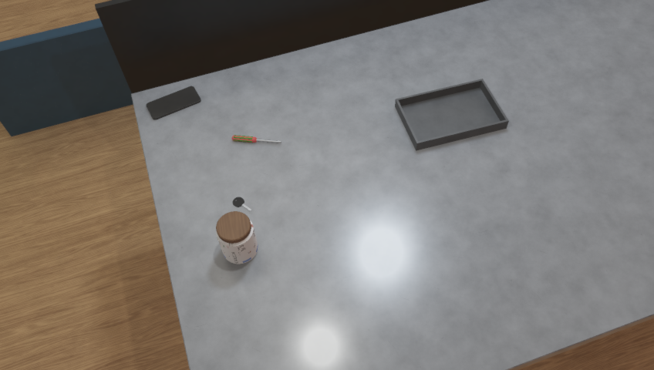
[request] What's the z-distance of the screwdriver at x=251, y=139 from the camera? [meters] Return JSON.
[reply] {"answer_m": 1.55}
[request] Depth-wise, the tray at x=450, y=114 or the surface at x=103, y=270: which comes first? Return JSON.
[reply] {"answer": "tray at x=450, y=114"}
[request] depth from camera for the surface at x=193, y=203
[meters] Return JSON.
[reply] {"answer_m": 1.46}
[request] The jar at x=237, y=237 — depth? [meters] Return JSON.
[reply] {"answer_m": 1.27}
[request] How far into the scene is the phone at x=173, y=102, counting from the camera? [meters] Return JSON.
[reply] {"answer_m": 1.64}
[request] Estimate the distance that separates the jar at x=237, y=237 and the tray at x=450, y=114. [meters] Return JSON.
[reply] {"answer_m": 0.69}
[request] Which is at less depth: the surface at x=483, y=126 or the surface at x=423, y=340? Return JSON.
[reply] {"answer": "surface at x=423, y=340"}
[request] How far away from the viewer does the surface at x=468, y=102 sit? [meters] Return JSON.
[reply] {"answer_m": 1.61}
